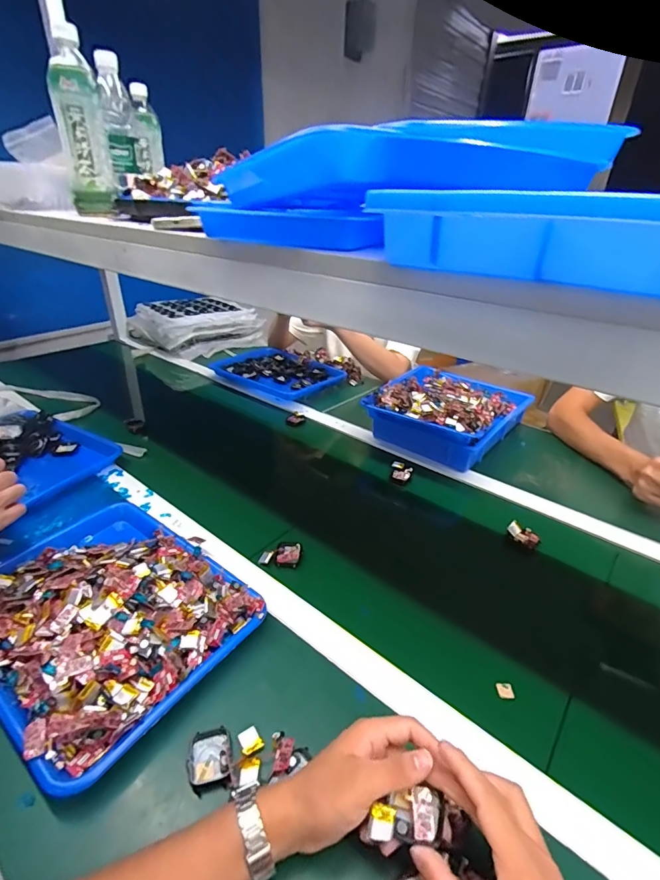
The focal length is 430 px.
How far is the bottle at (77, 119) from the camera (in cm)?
61.7
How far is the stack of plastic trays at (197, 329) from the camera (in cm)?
145.5
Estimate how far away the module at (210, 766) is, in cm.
39.4
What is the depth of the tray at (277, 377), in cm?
120.2
